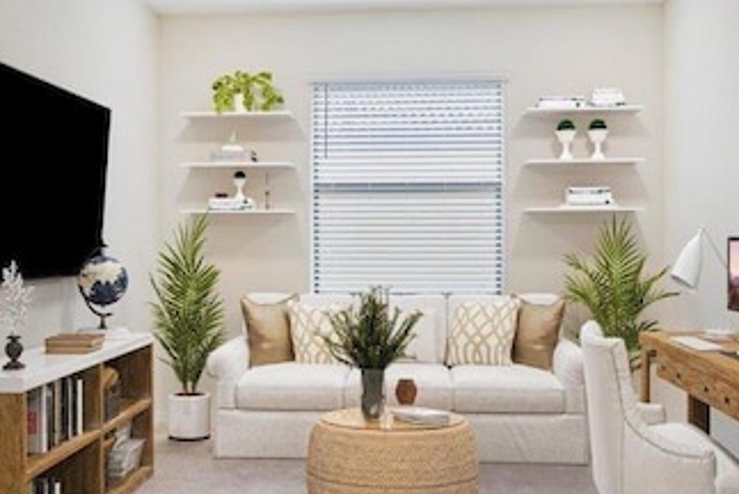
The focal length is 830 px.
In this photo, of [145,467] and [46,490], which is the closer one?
[46,490]

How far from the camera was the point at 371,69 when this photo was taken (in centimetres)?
559

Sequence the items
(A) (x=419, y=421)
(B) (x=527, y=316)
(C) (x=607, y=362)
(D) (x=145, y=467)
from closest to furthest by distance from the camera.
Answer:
(C) (x=607, y=362)
(A) (x=419, y=421)
(D) (x=145, y=467)
(B) (x=527, y=316)

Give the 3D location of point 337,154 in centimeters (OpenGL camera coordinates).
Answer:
(-22, 64, -565)

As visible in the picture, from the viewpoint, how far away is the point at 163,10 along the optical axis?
217 inches

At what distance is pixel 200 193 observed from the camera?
570 cm

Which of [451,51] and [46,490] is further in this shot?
[451,51]

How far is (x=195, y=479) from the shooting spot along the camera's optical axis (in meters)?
4.30

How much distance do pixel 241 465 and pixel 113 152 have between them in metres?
1.95

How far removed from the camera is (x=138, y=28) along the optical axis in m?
5.24

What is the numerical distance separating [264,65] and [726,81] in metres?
2.93

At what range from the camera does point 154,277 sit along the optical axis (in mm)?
5464

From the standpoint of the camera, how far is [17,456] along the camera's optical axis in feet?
9.78

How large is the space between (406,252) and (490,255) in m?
0.57

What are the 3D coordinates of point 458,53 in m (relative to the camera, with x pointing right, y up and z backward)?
(0.60, 1.30, -5.54)

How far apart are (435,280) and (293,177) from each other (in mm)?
1201

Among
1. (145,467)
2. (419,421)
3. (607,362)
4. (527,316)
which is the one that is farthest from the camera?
(527,316)

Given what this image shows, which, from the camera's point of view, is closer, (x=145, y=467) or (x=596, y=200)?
(x=145, y=467)

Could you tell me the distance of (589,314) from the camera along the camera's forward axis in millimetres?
5446

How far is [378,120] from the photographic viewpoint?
18.5 feet

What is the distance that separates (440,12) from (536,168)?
4.03 ft

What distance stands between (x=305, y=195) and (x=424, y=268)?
96 cm

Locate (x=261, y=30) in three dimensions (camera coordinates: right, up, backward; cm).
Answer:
(-73, 148, -562)
